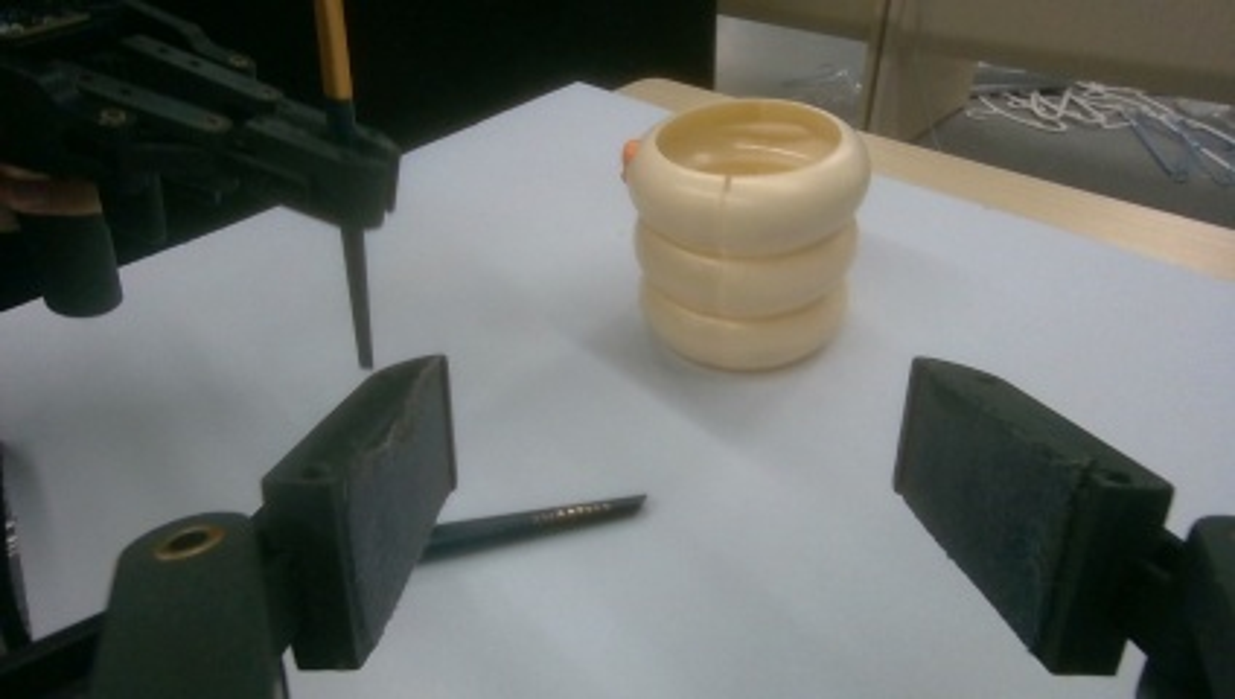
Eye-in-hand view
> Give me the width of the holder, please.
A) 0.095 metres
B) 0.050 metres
A)
